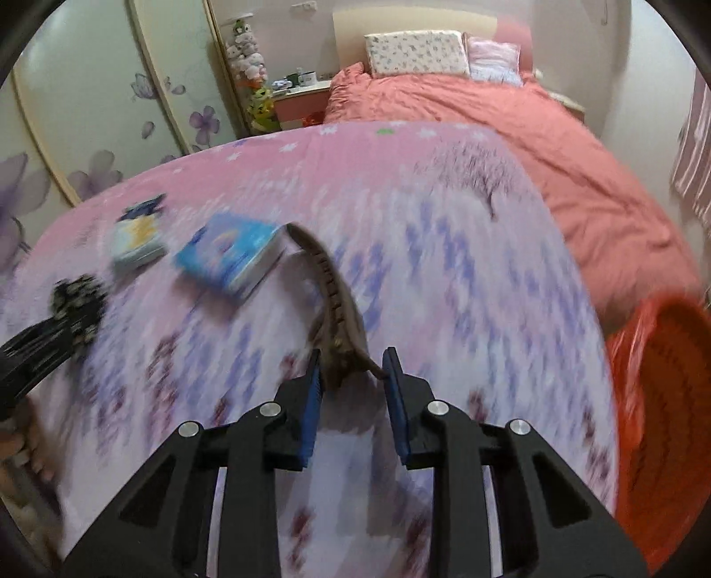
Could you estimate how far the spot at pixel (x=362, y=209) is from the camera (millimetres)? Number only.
197
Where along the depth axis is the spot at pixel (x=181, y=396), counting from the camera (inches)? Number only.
5.0
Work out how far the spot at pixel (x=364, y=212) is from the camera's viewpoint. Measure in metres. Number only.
0.194
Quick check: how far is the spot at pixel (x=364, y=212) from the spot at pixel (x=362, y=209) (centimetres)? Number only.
0.4
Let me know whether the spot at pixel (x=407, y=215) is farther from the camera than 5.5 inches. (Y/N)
Y
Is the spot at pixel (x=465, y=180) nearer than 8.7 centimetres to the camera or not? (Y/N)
N
